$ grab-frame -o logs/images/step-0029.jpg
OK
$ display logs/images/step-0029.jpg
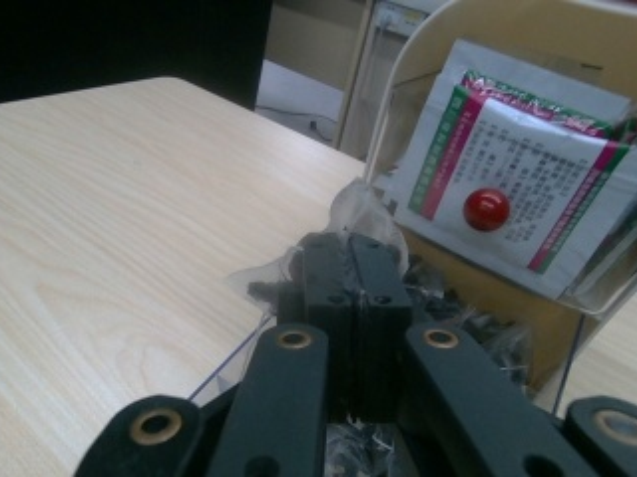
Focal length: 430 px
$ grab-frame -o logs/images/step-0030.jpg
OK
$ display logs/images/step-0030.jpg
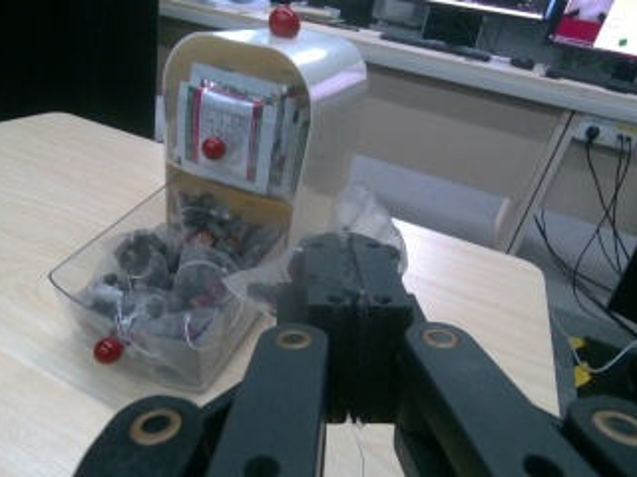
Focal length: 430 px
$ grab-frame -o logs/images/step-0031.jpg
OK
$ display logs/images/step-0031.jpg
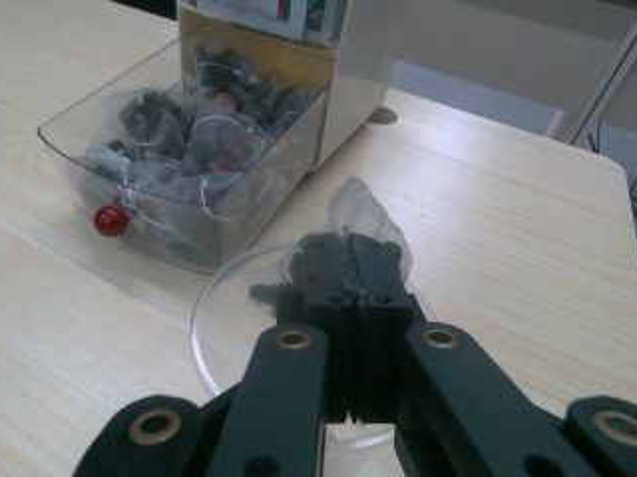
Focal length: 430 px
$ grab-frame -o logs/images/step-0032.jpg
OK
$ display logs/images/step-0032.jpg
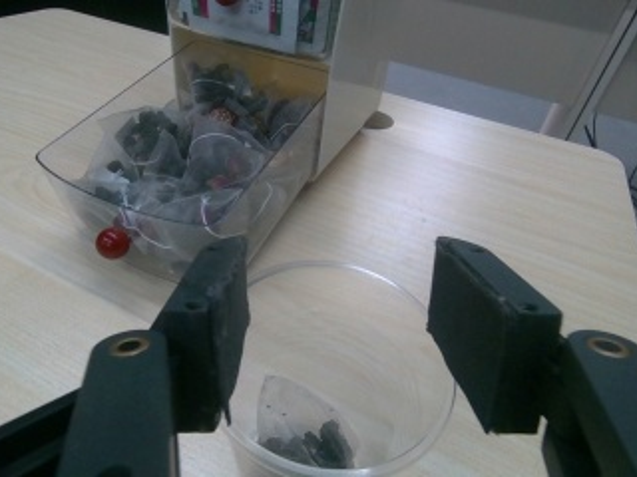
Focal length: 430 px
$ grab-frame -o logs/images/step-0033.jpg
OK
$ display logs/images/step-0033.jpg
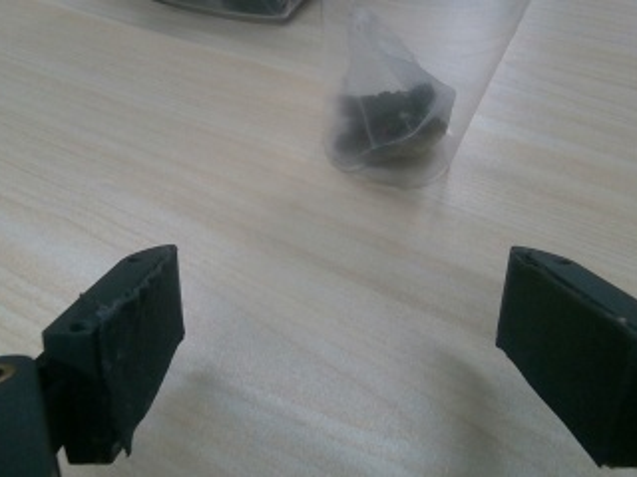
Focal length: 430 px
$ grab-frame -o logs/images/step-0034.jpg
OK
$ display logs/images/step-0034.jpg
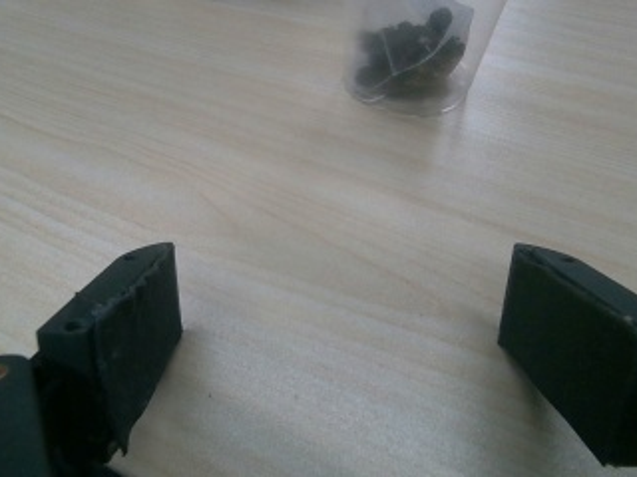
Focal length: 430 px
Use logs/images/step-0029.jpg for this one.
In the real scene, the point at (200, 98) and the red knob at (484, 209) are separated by 0.48 m, point to point.
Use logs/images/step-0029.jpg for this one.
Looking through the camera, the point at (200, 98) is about 0.56 m away.
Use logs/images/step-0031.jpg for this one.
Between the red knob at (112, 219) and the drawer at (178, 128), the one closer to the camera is the red knob.
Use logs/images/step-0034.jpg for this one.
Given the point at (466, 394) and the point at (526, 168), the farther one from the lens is the point at (526, 168).
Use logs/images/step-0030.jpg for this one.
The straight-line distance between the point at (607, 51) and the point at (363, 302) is 1.94 m.
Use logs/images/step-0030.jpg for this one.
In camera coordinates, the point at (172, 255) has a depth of 0.34 m.
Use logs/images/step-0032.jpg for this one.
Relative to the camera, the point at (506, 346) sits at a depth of 0.07 m.
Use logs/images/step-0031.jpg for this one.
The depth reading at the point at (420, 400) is 0.07 m.
